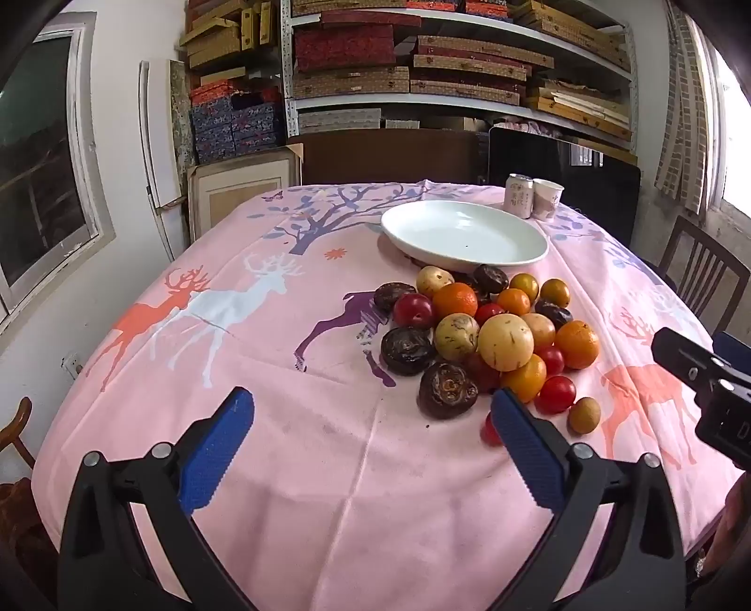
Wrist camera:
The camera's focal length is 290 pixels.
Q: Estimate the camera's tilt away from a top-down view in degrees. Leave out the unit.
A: 54
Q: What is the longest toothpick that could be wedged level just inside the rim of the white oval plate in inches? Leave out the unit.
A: 10
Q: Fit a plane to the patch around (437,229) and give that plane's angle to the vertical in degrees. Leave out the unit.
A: 87
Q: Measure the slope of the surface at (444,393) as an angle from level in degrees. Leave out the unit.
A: 19
